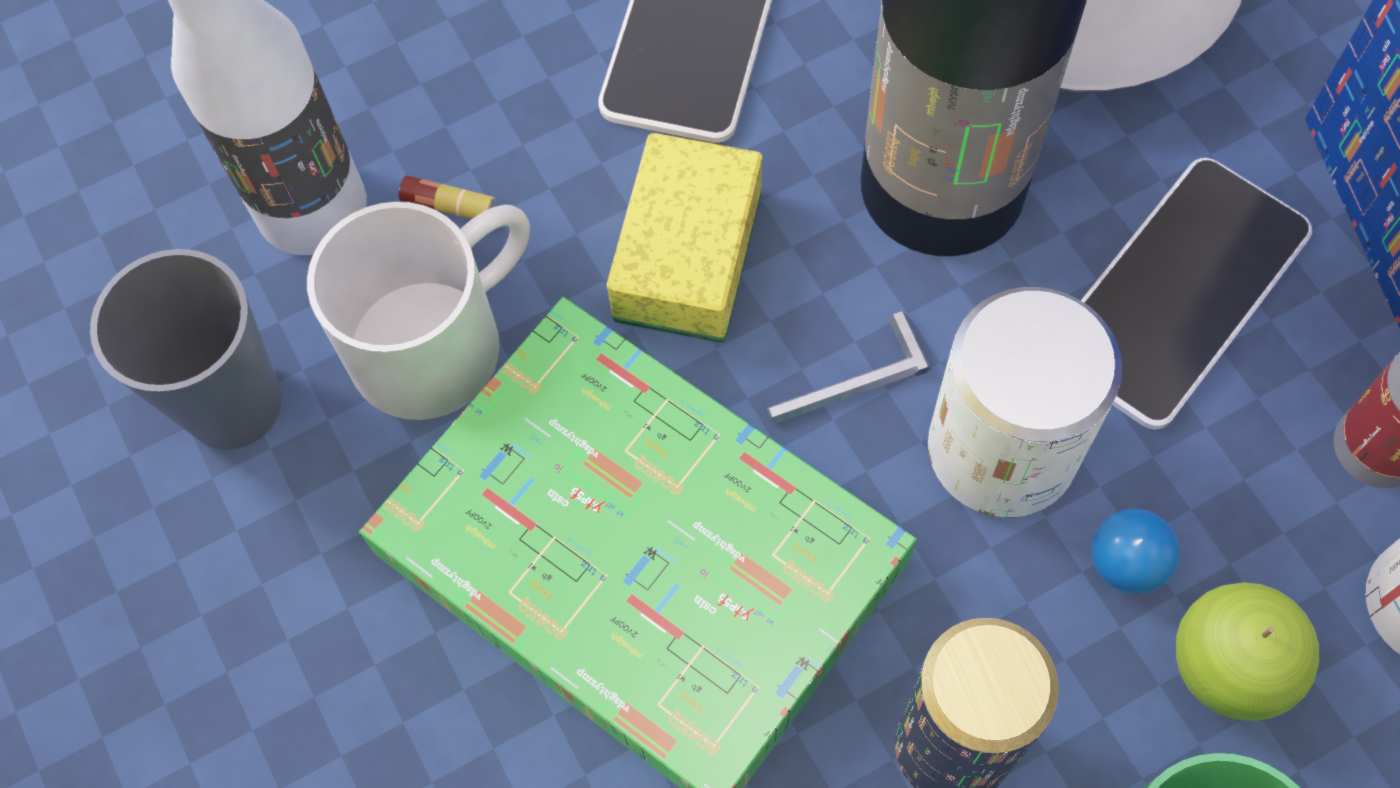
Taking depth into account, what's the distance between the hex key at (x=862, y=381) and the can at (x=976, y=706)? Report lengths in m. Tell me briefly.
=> Around 0.230 m.
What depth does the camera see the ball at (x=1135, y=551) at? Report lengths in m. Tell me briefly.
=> Estimated at 0.750 m.
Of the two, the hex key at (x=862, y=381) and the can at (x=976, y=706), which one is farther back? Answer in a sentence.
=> That would be the hex key.
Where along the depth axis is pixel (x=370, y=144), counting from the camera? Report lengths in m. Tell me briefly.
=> Roughly 0.891 m.
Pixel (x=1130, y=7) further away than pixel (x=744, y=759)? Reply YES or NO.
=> YES
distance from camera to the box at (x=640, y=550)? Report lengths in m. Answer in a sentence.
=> It's 0.759 m away.
